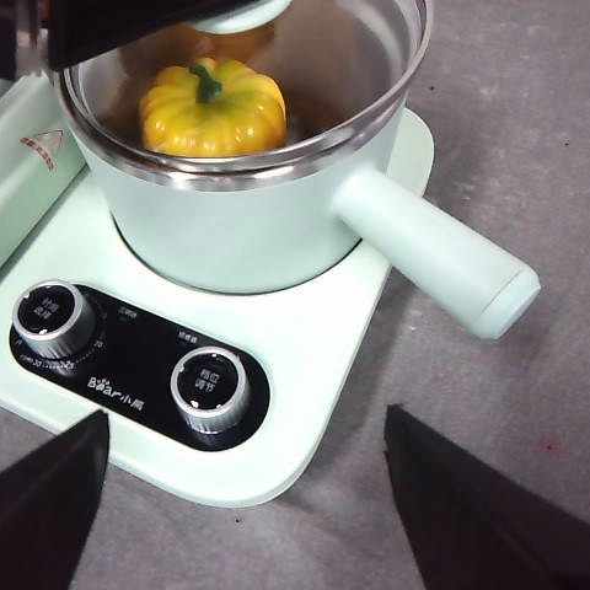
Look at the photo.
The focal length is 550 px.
Input: To keep the handle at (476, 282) in view, which half of the photo should you cover, the left or right?
Output: Left.
Input: To retreat from the handle, should a gripper at the image's centre head right or left in the picture?
Output: Left.
